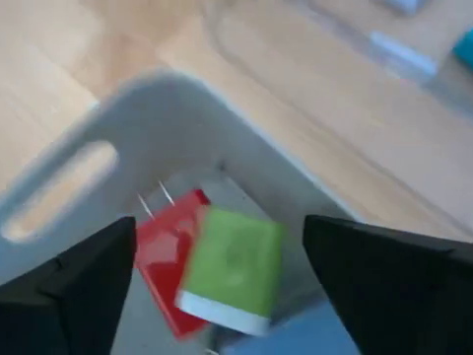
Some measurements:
**Looking at this photo, what's the depth of the green charger block at (227,295), in inches? Roughly is fine. Answer in JSON.**
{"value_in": 4}

**I'm wondering whether the green charger block at (227,295) is less wide than 2 in. Answer in JSON.**
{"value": true}

